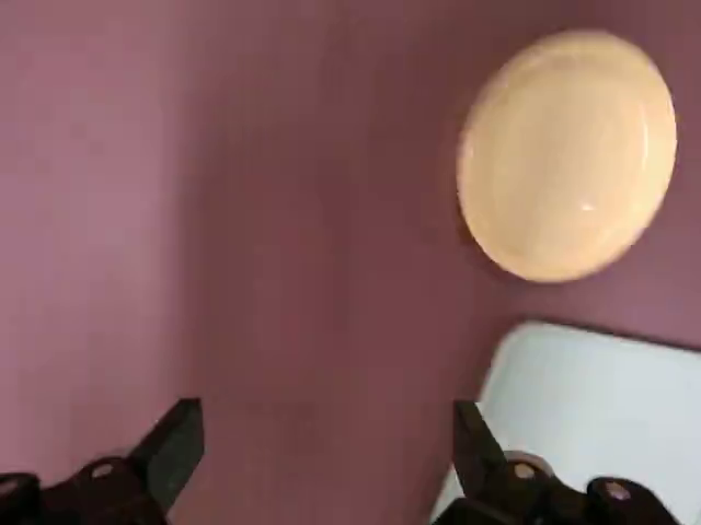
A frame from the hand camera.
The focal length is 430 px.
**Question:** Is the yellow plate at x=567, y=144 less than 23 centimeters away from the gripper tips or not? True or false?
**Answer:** false

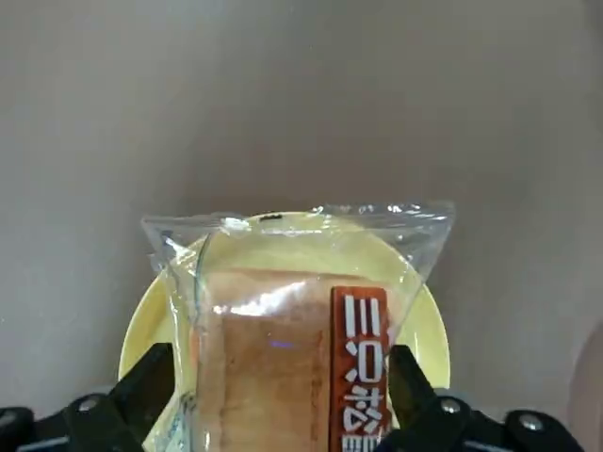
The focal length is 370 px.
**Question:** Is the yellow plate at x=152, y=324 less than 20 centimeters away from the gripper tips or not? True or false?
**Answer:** true

